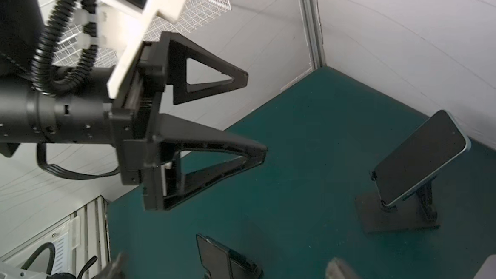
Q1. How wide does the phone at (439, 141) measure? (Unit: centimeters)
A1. Around 6.5 centimeters

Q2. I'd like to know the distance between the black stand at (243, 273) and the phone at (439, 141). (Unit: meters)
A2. Around 0.356 meters

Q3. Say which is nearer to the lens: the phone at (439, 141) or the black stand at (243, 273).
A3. The phone

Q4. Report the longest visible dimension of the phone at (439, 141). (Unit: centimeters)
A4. Around 14.3 centimeters

